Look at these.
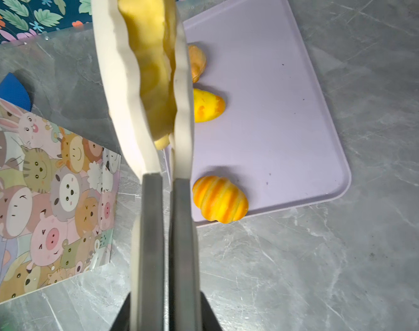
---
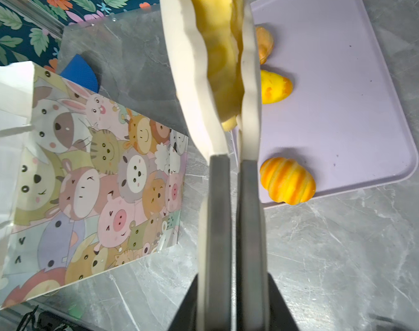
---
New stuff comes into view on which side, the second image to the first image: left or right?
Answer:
Right.
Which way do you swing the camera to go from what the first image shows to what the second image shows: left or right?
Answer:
Left.
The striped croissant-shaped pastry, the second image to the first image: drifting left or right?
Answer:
Left.
